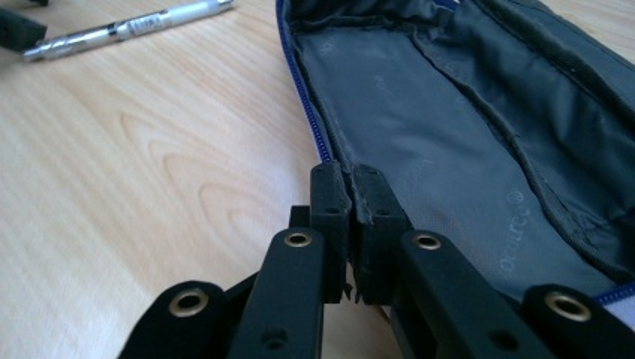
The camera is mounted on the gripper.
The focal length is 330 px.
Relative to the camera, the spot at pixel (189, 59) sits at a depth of 0.22 m.
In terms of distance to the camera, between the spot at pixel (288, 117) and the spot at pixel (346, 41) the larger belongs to the spot at pixel (346, 41).
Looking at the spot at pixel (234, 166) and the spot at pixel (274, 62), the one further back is the spot at pixel (274, 62).
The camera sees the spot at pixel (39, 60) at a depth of 0.22 m.
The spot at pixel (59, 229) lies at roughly 0.15 m from the camera.
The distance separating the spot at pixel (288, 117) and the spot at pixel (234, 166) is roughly 0.05 m.
